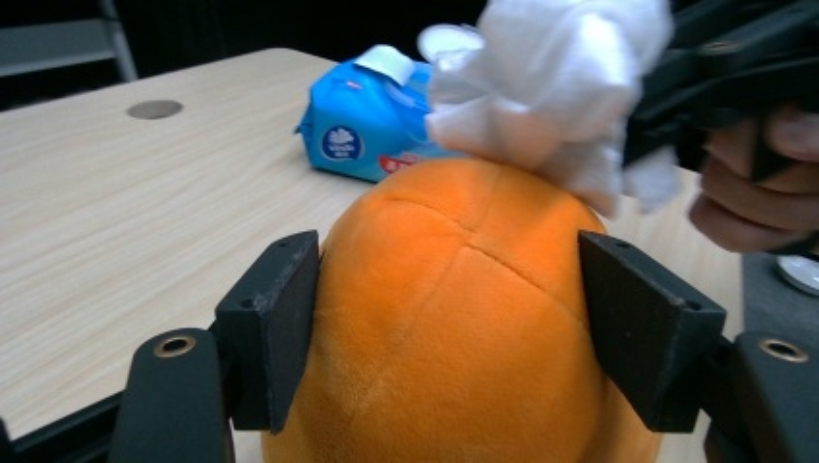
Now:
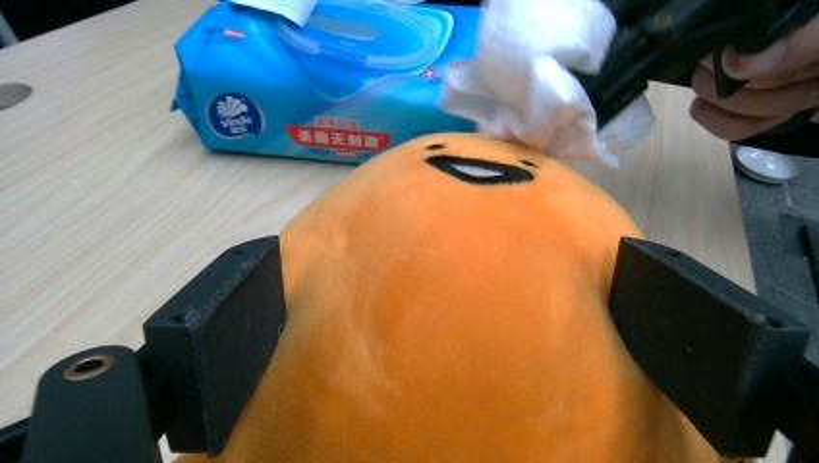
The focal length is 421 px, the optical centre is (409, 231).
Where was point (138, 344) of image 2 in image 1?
hidden
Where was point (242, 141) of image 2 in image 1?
[341, 163]
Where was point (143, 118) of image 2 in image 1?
[263, 137]
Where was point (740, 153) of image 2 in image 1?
[783, 261]
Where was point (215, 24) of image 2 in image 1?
[340, 76]
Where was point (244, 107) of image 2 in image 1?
[351, 137]
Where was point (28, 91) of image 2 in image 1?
[179, 107]
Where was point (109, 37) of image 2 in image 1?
[238, 75]
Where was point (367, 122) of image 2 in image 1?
hidden
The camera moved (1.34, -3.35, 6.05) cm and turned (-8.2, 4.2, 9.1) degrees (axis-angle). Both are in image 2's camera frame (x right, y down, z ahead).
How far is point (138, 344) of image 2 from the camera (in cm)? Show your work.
Match in image 1: hidden, so can't triangulate
Depth: about 17.7 cm
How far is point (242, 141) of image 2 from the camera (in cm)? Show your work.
Match in image 1: (341, 163)
Lens distortion: small
Without the rotation = (341, 163) rotated by (8.2, -4.2, -9.1) degrees = (291, 113)
Disparity in x = 291 - 242 = 49 px
Pixels from centre = 291 - 409 = -118 px
Depth = (focal length * move right - pixels from centre * move ahead) / disparity = (421 * 1.34 - (-118) * 6.05) / 49 = (564.14 - (-713.9)) / 49 = 1278.04 / 49 = 26.1 cm
